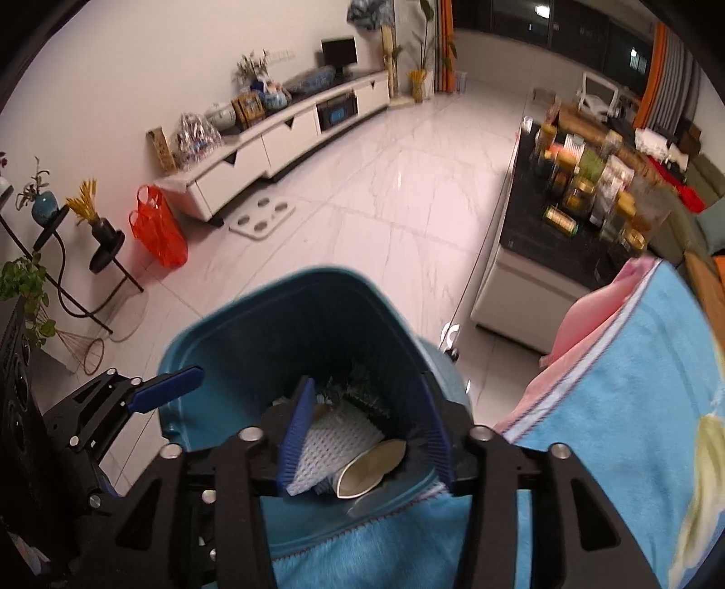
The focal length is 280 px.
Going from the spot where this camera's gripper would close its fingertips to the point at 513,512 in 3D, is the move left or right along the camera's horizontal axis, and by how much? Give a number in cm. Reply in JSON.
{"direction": "right", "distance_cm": 3.3}

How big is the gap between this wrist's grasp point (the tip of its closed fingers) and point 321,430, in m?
0.196

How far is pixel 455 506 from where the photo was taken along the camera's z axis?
9.4cm

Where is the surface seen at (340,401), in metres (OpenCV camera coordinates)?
(-0.027, 0.101, 0.312)

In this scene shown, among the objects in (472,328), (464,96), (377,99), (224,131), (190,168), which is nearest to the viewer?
(472,328)

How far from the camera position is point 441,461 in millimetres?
76

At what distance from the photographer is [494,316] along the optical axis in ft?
2.727

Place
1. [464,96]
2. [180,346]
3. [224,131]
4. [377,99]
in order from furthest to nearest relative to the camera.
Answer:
1. [464,96]
2. [377,99]
3. [224,131]
4. [180,346]

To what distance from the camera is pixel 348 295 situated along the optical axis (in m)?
0.243

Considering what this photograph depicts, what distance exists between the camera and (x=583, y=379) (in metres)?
0.115

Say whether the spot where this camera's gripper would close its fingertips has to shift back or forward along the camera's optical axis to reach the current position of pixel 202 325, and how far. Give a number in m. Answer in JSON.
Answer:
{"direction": "forward", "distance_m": 0.080}

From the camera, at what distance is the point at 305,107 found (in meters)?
1.517

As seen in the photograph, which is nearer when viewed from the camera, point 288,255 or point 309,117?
point 288,255

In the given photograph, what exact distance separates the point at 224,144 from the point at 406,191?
112.3 centimetres

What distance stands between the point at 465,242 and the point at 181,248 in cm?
146.8

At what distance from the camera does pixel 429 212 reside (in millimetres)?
1389

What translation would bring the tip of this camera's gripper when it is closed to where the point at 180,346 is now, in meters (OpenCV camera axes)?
(-0.152, -0.010, 0.061)

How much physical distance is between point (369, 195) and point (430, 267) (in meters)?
0.633

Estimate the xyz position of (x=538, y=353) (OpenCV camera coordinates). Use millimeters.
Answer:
(644, 145, 881)

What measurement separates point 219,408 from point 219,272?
3.858ft

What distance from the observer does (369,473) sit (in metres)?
0.260

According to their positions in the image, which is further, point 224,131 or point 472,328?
point 224,131

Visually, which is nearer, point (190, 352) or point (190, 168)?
point (190, 352)

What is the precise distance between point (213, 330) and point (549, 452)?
248 mm

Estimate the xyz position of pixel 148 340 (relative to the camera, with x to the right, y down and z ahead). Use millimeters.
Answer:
(-1027, 121, 1030)

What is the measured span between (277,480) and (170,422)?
0.155 m

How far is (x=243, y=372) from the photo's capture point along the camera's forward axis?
26.4cm
